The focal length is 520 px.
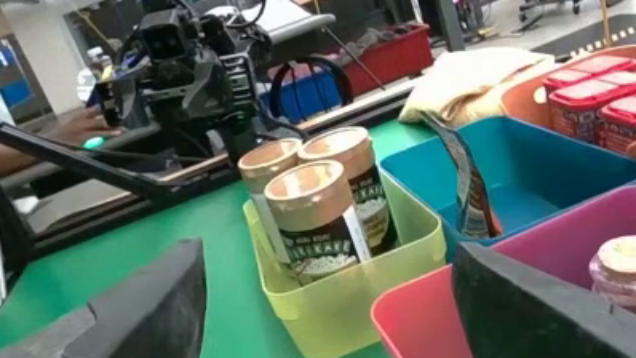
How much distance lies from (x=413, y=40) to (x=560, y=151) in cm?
274.9

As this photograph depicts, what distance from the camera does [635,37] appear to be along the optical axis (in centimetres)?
314.4

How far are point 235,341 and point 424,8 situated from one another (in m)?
3.75

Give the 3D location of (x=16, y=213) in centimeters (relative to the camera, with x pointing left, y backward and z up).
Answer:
(43.6, -72.6, -5.0)

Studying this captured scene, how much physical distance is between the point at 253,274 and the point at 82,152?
0.38 meters

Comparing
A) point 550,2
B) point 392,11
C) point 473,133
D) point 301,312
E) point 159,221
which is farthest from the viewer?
point 550,2

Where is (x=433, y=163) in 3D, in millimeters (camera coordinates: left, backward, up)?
(-106, -492, 14)

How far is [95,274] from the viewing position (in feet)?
2.04

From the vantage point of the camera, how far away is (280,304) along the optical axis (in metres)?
0.33

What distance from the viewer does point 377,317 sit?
11.30 inches

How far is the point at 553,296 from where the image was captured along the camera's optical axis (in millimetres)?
82

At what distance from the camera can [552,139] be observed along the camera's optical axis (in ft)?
1.38

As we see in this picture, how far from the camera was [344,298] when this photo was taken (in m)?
0.34

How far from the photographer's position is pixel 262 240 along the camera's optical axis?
1.493 feet

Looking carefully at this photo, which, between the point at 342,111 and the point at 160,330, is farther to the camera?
the point at 342,111

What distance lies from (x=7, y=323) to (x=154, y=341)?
2.027 ft

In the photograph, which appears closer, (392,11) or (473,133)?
(473,133)

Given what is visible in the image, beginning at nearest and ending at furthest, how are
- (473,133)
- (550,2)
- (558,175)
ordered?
(558,175)
(473,133)
(550,2)

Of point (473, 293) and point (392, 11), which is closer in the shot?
point (473, 293)

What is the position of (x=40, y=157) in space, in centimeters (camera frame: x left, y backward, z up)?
(39.0, -70.8, 3.0)

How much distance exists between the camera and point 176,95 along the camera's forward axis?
542mm

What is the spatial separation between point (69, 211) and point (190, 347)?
839 mm

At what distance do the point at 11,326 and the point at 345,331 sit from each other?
42.5 cm
